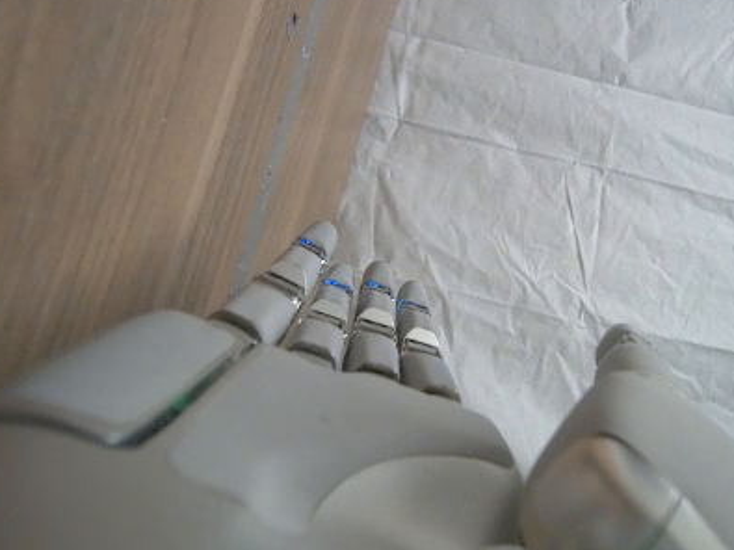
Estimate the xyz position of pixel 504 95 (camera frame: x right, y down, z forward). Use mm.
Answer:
(195, -232, 548)

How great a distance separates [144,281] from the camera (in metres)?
0.198

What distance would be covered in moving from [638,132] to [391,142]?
1.154 feet

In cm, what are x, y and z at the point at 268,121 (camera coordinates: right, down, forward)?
(-5.8, -8.9, 27.3)

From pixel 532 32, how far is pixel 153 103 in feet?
1.813

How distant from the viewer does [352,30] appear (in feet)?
1.284

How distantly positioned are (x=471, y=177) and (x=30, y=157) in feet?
1.591

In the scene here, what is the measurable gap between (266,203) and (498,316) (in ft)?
1.105

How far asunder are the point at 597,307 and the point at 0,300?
1.842 ft

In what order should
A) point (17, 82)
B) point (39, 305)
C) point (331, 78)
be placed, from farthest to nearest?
point (331, 78)
point (39, 305)
point (17, 82)

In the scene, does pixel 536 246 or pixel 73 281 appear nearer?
pixel 73 281

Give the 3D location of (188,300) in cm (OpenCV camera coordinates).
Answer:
(-9.0, 1.2, 23.9)

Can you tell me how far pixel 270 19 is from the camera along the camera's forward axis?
239 millimetres

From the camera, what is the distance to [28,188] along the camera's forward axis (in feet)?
0.442

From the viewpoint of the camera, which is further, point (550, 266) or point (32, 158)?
point (550, 266)

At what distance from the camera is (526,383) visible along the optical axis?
1.691 feet

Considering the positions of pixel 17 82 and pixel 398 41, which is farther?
pixel 398 41

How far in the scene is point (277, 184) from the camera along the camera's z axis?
12.55 inches

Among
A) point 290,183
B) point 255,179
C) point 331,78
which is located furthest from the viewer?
point 331,78

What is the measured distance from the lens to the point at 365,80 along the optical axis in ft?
1.664

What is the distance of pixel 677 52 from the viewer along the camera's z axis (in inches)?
20.50

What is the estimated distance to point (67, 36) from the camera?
0.432 ft

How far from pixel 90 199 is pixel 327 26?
0.790 ft
